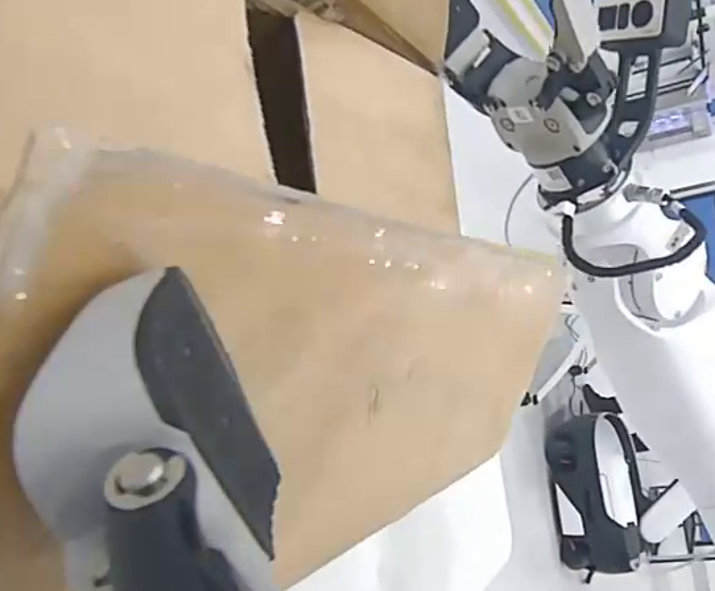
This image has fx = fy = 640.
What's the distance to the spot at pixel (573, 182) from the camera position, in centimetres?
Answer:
39.4
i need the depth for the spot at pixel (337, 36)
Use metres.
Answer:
0.322
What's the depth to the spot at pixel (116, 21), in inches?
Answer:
7.8
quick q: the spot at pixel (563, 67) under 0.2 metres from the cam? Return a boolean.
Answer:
false
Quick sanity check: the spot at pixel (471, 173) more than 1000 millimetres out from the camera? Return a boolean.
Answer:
true
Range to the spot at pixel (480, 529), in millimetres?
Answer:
736
